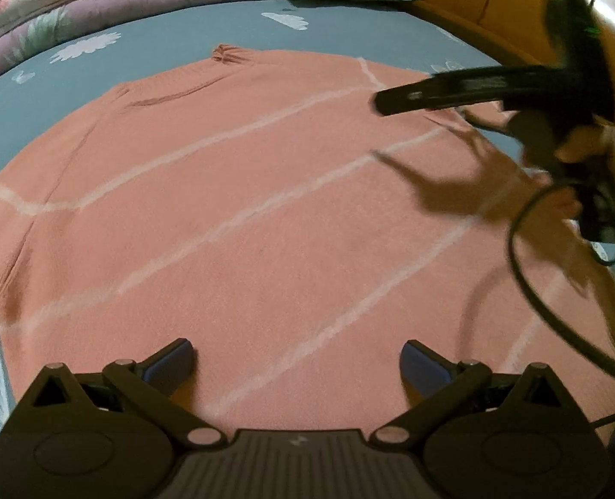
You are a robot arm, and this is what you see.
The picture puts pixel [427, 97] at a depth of 17cm.
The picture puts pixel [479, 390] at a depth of 8cm.
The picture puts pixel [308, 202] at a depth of 21cm.
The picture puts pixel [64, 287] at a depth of 14cm.
